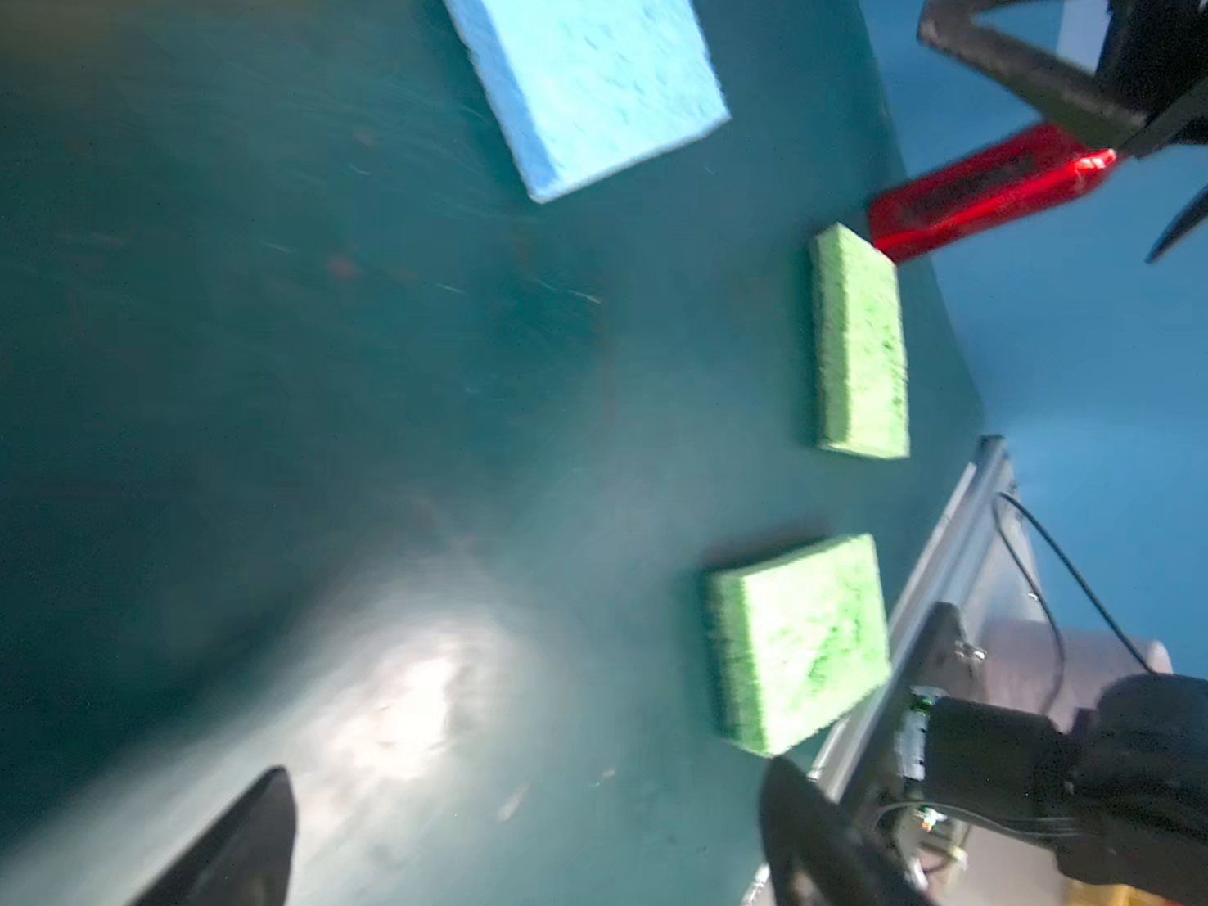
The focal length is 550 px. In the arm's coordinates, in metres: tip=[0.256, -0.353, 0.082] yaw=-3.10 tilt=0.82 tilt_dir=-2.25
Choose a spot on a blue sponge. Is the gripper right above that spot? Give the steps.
Blue sponge: at (572, 15)
Going straight down, the gripper lands at: (366, 699)
Gap right in the picture ≈ 0.064 m
Gap up in the picture ≈ 0.219 m
Picture right, in the arm's axes = (cos(yaw), sin(yaw)) = (cos(-3.10), sin(-3.10)) = (-0.999, -0.042)
Picture up, in the arm's axes = (-sin(yaw), cos(yaw)) = (0.042, -0.999)
Move = gap right * picture right + gap up * picture up = 0.064 * (-0.999, -0.042) + 0.219 * (0.042, -0.999) = (-0.055, -0.221) m
Goal = tip + move = (0.256, -0.353) + (-0.055, -0.221) = (0.201, -0.574) m
Length of the move = sqrt((-0.055)^2 + (-0.221)^2) = 0.228 m
Lined up (within 0.02 m)? 0.228 >= 0.02, so no
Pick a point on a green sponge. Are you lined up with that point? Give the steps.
Green sponge: at (801, 608)
Going straight down, the gripper lands at: (366, 699)
Gap right in the picture ≈ 0.194 m
Gap up in the picture ≈ 0.012 m
Picture right, in the arm's axes = (cos(yaw), sin(yaw)) = (cos(-3.10), sin(-3.10)) = (-0.999, -0.042)
Picture up, in the arm's axes = (-sin(yaw), cos(yaw)) = (0.042, -0.999)
Move = gap right * picture right + gap up * picture up = 0.194 * (-0.999, -0.042) + 0.012 * (0.042, -0.999) = (-0.193, -0.020) m
Goal = tip + move = (0.256, -0.353) + (-0.193, -0.020) = (0.063, -0.373) m
Length of the move = sqrt((-0.193)^2 + (-0.020)^2) = 0.194 m
Lined up (within 0.02 m)? 0.194 >= 0.02, so no
